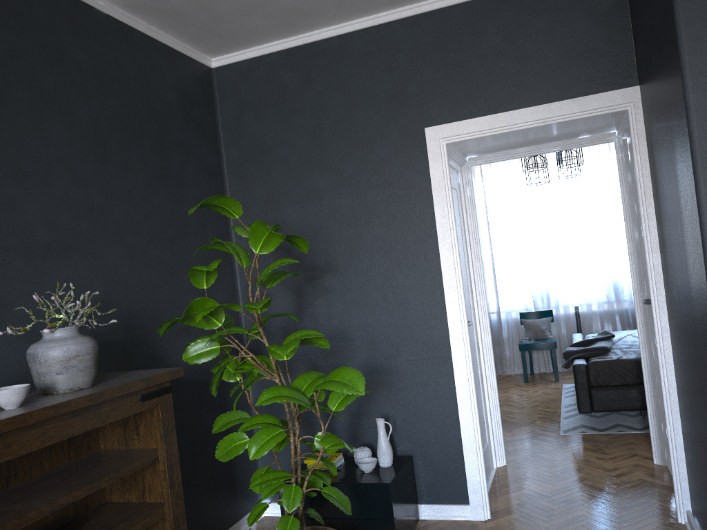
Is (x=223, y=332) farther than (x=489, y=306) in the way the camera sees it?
No

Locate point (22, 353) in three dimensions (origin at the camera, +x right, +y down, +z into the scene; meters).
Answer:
(-1.31, 0.31, 2.42)

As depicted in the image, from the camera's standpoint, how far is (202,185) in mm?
3765

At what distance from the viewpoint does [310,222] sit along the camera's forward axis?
12.6 feet

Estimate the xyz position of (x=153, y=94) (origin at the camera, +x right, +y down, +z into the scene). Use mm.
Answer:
(-1112, -1001, 3405)

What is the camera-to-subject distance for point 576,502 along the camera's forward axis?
11.8 ft

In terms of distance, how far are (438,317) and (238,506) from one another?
1.68 m

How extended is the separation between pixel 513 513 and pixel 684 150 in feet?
7.45

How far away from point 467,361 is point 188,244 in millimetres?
1749

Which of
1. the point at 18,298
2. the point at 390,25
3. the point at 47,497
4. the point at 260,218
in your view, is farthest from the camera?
the point at 260,218

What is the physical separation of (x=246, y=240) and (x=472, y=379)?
1.68m

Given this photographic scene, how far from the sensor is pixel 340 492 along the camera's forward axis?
2.67 m

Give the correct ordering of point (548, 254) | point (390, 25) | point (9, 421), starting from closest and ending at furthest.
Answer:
point (9, 421), point (390, 25), point (548, 254)

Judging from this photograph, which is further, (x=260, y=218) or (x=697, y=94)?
(x=260, y=218)

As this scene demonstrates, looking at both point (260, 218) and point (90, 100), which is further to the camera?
point (260, 218)

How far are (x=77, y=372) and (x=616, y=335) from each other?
5.12 metres

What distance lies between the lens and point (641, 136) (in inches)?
124

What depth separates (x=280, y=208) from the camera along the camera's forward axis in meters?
3.90

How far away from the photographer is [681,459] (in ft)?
10.3

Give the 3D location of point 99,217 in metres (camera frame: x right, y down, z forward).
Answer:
(-1.20, -0.27, 2.90)

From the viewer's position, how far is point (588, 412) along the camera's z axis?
495 cm

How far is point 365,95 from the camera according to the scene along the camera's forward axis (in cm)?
369

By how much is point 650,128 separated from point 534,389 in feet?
14.4
